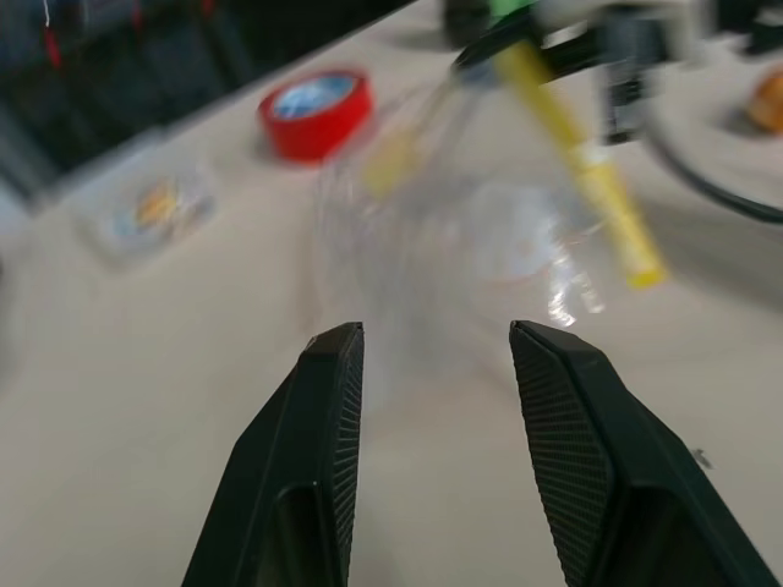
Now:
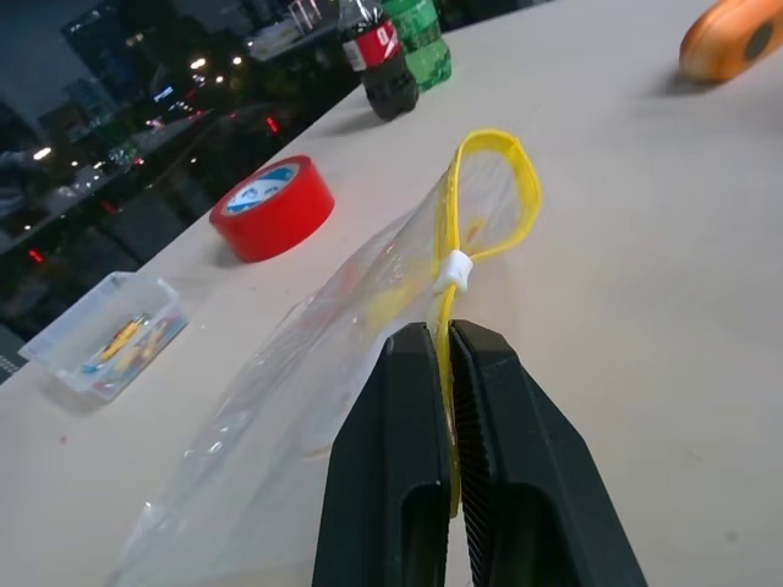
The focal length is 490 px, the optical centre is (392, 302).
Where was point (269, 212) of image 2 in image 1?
[316, 126]
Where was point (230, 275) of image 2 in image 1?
[266, 171]
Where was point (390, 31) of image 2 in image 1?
out of view
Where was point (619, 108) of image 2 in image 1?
[677, 122]
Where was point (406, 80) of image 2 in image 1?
[482, 13]
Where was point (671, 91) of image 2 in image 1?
[729, 126]
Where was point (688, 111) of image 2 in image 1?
[737, 150]
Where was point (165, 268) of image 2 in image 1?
[204, 147]
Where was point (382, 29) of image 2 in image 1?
out of view
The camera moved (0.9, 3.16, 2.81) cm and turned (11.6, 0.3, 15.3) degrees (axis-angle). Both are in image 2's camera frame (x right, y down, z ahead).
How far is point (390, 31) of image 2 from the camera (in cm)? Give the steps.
In image 1: out of view, so can't triangulate
Estimated depth ≈ 49.5 cm
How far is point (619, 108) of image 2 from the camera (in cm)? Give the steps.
In image 1: (677, 122)
Lens distortion: small
Without the rotation = (677, 122) rotated by (-11.6, -0.3, -15.3) degrees = (614, 165)
Disparity in y = 165 - 108 = 57 px
Pixels from centre = 165 - 302 = -137 px
Depth = (focal length × move down - pixels from centre × move ahead) / disparity = (490 × 3.16 - (-137) × 2.81) / 57 = (1548.4 - (-384.97)) / 57 = 1933.37 / 57 = 33.9 cm
